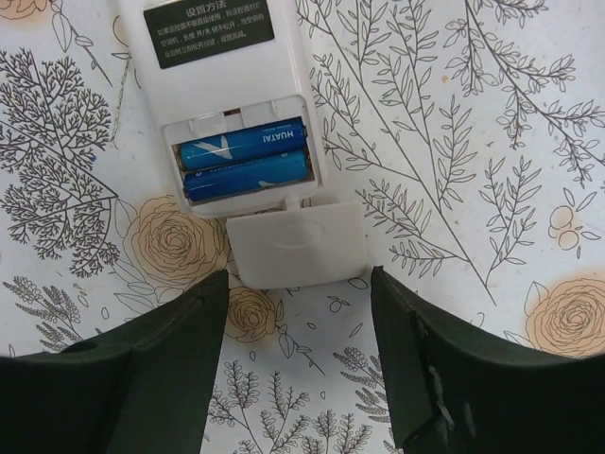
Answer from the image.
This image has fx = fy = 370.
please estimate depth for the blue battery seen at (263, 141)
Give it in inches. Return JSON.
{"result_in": 5}
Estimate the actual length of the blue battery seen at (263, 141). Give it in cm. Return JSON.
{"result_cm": 4}
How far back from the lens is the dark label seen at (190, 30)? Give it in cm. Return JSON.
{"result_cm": 11}
